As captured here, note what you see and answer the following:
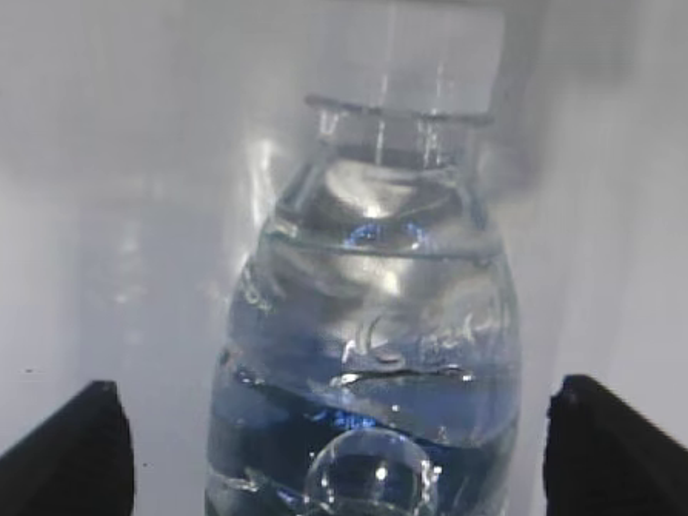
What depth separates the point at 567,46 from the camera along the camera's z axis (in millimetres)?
156

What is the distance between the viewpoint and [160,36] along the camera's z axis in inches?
6.12

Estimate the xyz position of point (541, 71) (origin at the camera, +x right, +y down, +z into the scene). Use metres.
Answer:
(0.041, -0.039, 0.157)

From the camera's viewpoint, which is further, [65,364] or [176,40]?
[65,364]

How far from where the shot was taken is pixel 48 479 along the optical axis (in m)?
0.089

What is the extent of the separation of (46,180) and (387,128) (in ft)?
0.247

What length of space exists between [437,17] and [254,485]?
0.098 m

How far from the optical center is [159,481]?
0.628ft

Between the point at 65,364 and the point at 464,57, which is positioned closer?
the point at 464,57

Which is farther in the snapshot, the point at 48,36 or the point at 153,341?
the point at 153,341

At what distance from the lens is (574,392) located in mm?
110

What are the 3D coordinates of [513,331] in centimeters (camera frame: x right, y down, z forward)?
(4.0, 1.7, 17.7)

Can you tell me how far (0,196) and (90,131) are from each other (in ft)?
0.084

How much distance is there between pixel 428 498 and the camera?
5.21 inches

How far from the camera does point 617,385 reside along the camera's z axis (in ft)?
0.595

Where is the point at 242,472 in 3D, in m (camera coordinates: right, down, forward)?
(-0.019, 0.040, 0.142)

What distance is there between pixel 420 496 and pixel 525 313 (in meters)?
0.059

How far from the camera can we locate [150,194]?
0.547ft

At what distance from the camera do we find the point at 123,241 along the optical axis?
17.0 centimetres
